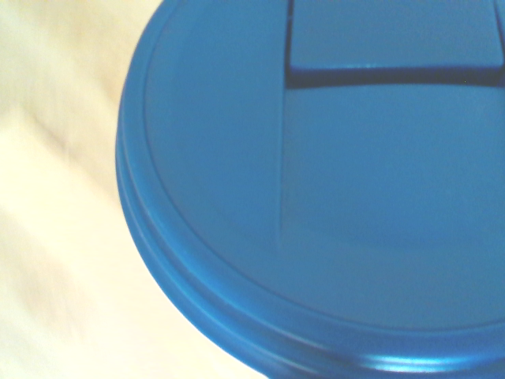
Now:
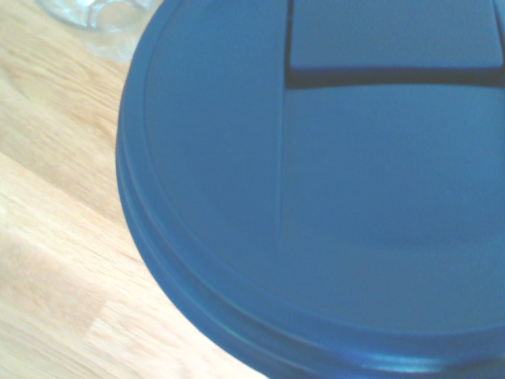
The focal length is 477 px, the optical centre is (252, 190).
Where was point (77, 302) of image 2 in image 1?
[107, 330]
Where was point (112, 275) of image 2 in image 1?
[153, 312]
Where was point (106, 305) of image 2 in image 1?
[136, 341]
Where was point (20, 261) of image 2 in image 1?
[59, 271]
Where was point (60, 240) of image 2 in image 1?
[110, 260]
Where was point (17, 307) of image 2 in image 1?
[41, 318]
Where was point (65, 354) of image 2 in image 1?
out of view
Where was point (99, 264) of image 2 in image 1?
[143, 298]
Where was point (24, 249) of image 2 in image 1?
[67, 258]
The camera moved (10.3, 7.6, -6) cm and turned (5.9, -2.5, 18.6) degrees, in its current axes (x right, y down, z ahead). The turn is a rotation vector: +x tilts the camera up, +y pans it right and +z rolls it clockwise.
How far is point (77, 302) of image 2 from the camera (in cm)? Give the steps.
Same point in image 1: (107, 330)
Lens distortion: small
Without the rotation = (107, 330) rotated by (-5.9, 2.5, -18.6) degrees = (185, 420)
Shift in y = 420 - 302 = 118 px
Pixels from centre = 420 - 190 = 230 px
Depth = (focal length * move down - pixels from centre * move ahead) / shift = (477 * 7.6 - 230 * (-6)) / 118 = (3625.2 - (-1380)) / 118 = 5005.2 / 118 = 42.4 cm
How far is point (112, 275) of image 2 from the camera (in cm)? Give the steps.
Same point in image 1: (153, 312)
Lens distortion: small
Without the rotation = (153, 312) rotated by (-5.9, 2.5, -18.6) degrees = (224, 387)
Shift in x = 224 - 112 = 112 px
Pixels from centre = 224 - 252 = -28 px
Depth = (focal length * move right - pixels from centre * move ahead) / shift = (477 * 10.3 - (-28) * (-6)) / 112 = (4913.1 - 168) / 112 = 4745.1 / 112 = 42.4 cm
